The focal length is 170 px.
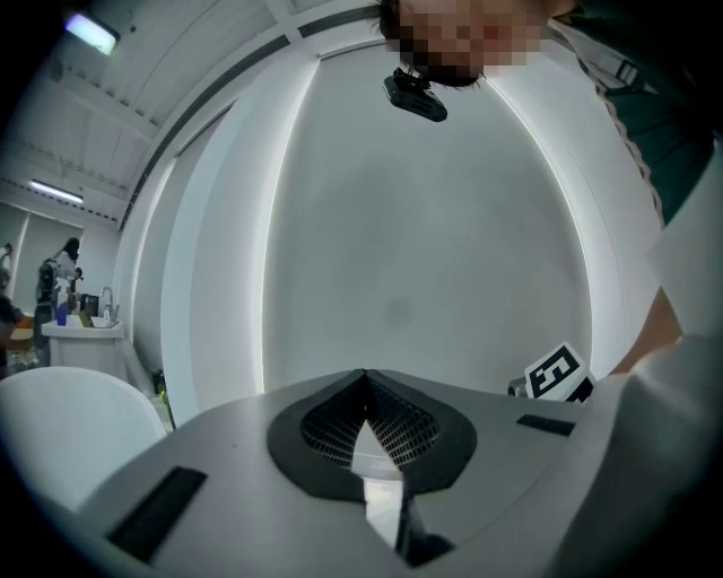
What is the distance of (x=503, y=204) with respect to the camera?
0.258m

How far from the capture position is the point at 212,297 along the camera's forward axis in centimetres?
26.6

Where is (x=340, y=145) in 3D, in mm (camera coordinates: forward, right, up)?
(373, -58, 390)

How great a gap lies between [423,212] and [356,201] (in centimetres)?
14.5

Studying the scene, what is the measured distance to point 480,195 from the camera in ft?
0.894

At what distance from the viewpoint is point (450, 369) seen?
288 mm

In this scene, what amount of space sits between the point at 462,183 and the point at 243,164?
0.508m

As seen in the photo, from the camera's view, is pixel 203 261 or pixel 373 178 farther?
pixel 373 178

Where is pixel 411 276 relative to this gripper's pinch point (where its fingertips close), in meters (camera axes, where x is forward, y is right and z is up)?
(0.208, 0.087, 0.081)

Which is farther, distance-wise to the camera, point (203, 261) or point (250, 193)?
point (250, 193)

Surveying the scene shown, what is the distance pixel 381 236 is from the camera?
1.087 feet

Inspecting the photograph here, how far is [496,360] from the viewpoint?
0.265 m

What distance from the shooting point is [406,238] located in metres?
0.319

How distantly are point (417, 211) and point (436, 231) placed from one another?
0.056m

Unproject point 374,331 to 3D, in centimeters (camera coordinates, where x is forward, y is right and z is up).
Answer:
(32.7, 2.4, -8.0)

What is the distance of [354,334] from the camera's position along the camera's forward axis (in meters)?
0.335

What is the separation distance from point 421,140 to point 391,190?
0.544 ft

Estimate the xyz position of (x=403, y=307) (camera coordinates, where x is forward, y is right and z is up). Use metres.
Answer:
(0.318, 0.079, -0.033)

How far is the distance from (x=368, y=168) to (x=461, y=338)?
1.357 ft

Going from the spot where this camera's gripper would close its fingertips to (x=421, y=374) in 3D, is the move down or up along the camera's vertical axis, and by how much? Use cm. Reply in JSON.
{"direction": "down", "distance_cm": 10.9}

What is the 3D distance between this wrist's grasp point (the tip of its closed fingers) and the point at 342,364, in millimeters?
251

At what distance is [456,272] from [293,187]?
44.6cm

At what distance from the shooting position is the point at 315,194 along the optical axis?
37.7 cm

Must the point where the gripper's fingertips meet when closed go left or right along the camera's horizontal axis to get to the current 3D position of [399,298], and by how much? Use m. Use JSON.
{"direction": "right", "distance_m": 0.063}
